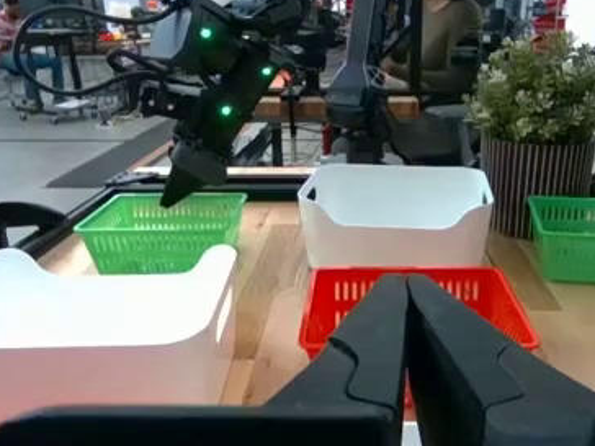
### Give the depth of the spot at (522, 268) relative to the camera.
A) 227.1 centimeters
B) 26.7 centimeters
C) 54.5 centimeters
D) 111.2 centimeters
C)

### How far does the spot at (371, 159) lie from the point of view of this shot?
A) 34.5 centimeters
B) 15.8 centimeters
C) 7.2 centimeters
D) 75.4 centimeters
D)

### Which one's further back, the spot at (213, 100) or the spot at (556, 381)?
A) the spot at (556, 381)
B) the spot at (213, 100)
B)

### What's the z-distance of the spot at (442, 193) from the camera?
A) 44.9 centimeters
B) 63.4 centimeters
B)

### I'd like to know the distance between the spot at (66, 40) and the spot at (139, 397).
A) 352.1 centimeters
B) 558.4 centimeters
B)

